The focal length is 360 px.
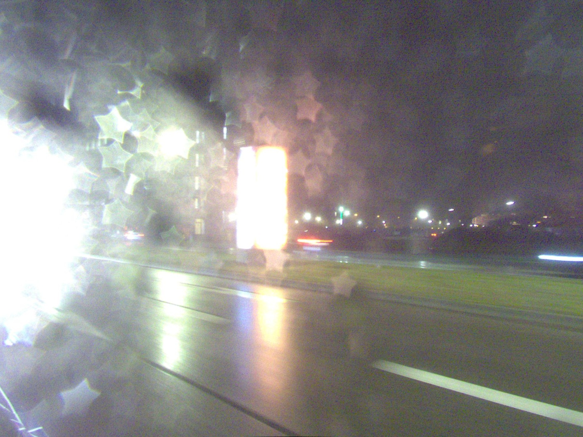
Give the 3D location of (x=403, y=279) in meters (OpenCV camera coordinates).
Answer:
(2.70, 1.44, 8.75)

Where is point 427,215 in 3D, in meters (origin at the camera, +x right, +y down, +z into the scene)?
(8.44, -0.21, 22.45)

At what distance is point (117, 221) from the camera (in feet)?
221

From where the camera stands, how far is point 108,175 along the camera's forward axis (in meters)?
70.3

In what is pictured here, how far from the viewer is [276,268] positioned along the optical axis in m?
12.0

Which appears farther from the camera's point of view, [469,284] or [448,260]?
[448,260]

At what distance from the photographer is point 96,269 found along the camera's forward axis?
42.0 ft

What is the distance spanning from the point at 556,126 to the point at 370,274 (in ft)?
50.5

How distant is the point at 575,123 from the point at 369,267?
43.3 ft

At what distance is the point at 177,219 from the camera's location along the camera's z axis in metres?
64.4

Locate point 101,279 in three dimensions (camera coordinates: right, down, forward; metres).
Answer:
(-5.50, 1.72, 10.53)

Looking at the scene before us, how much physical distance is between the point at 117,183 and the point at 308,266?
64.8 metres

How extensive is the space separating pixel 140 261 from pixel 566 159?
21.4 m

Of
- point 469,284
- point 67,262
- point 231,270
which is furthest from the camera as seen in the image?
point 67,262

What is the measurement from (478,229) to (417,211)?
36.8m

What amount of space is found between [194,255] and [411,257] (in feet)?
40.6

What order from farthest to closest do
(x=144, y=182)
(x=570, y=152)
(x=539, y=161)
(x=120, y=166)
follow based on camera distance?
(x=120, y=166), (x=144, y=182), (x=539, y=161), (x=570, y=152)

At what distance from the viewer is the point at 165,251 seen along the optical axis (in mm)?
19512

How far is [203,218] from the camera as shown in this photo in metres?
68.6

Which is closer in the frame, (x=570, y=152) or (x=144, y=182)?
(x=570, y=152)

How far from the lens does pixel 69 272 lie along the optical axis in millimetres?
11755

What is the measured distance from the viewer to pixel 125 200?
6527 centimetres

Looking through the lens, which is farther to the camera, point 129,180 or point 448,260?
point 129,180
